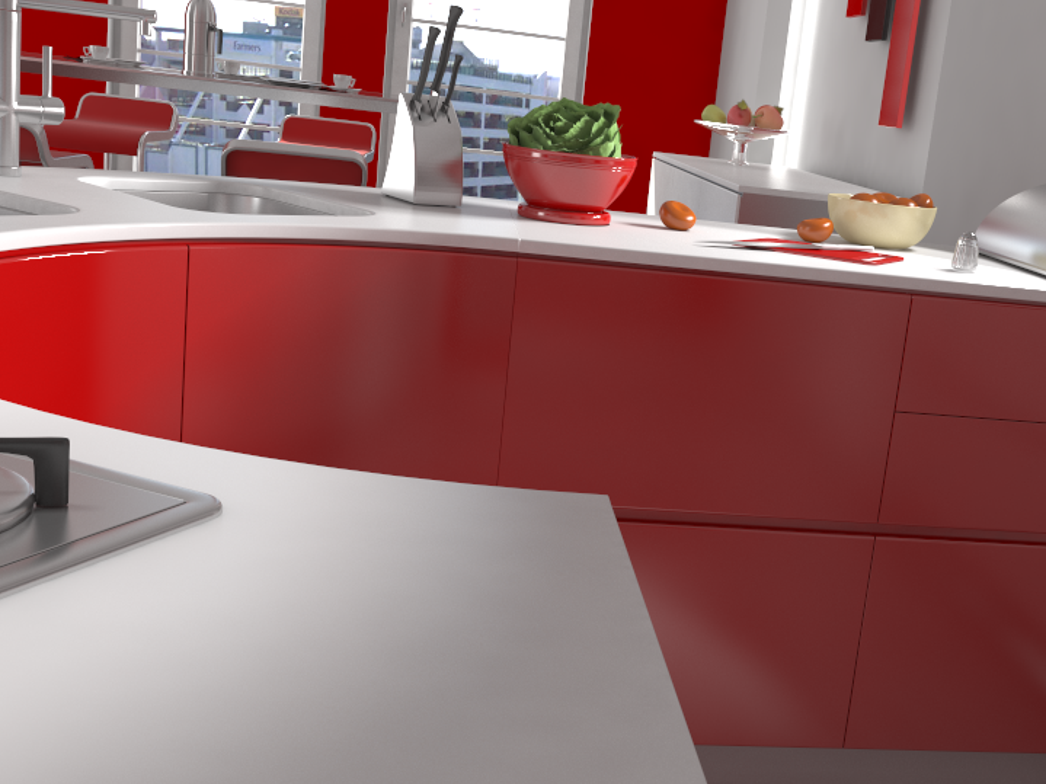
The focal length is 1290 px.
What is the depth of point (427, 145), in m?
2.153
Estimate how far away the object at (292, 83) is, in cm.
431.7
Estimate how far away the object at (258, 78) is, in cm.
451.2
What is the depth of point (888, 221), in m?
2.358
